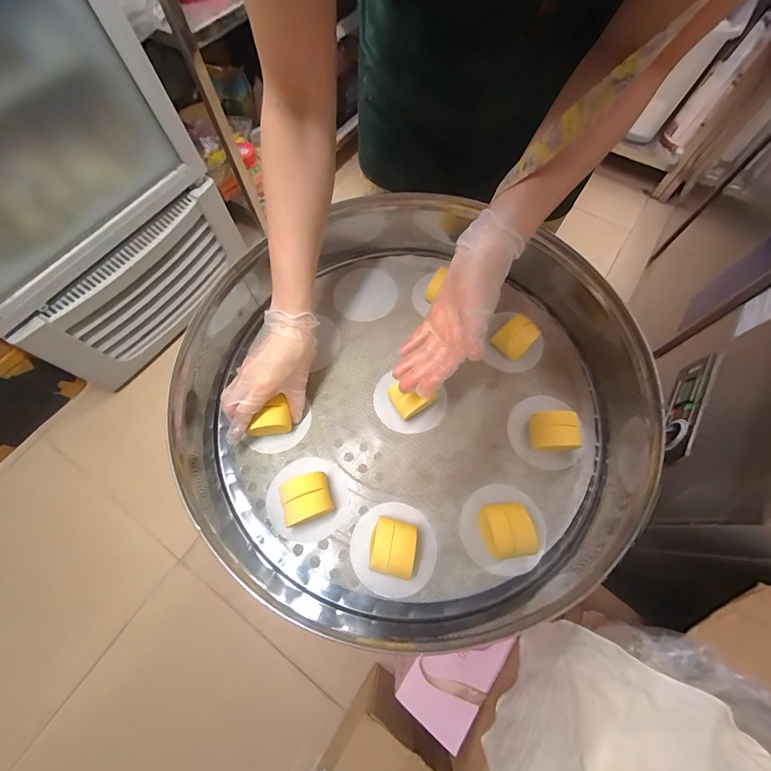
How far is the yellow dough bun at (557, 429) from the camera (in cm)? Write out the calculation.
Edges: (527, 429), (580, 429)
Actual size ≈ 6.5 cm
Size in pixels = 580 − 527 = 53 px
Focal length ≈ 340 px
Distance = focal length × actual size / size in pixels = 340 × 6.5 / 53 = 41.7 cm
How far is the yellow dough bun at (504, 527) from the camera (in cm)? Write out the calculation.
Edges: (479, 531), (536, 531)
Actual size ≈ 6.2 cm
Size in pixels = 536 − 479 = 57 px
Distance = focal length × actual size / size in pixels = 340 × 6.2 / 57 = 37.0 cm
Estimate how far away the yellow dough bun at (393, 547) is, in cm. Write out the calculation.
Edges: (393, 518), (393, 577)
Actual size ≈ 6.4 cm
Size in pixels = 577 − 518 = 59 px
Distance = focal length × actual size / size in pixels = 340 × 6.4 / 59 = 36.9 cm
